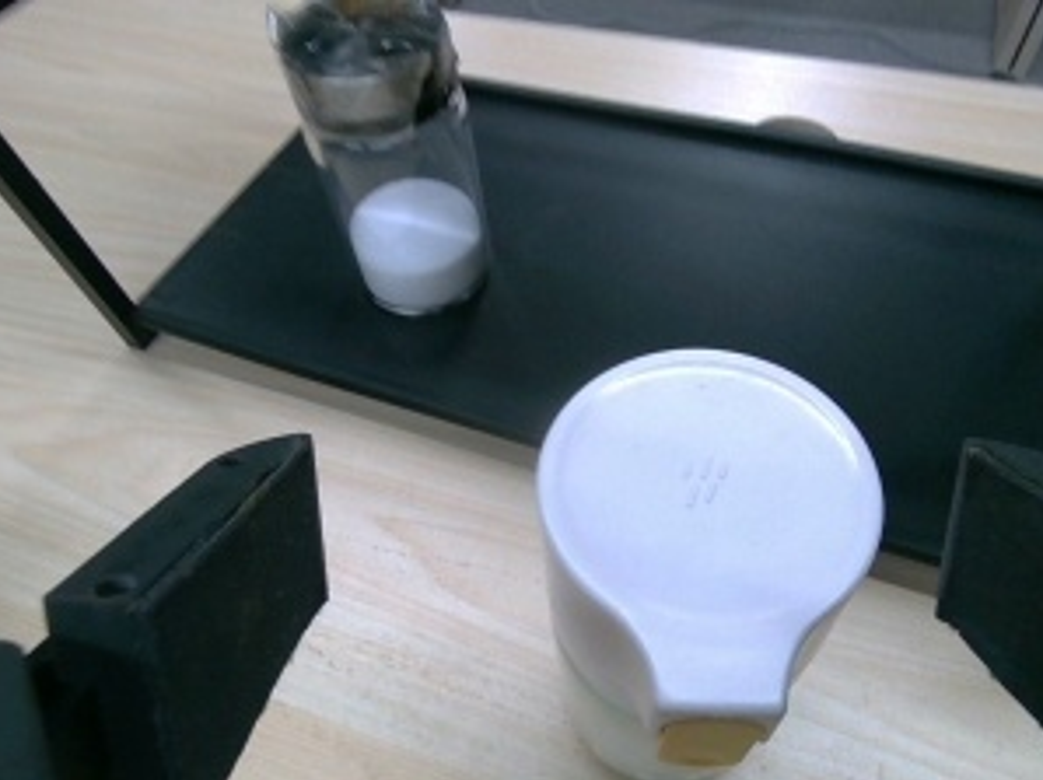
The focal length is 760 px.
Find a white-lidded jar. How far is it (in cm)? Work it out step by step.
Position in the image: (712, 501)
Endpoints: (551, 579), (878, 545)
Apparent size = √((878 - 551)² + (579 - 545)²) = 329 px
Real size ≈ 5.4 cm
Depth = focal length · real size / apparent size = 760 · 5.4 / 329 = 12.5 cm
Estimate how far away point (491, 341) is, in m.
0.31
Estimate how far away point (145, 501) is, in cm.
28.6
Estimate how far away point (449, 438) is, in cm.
29.6
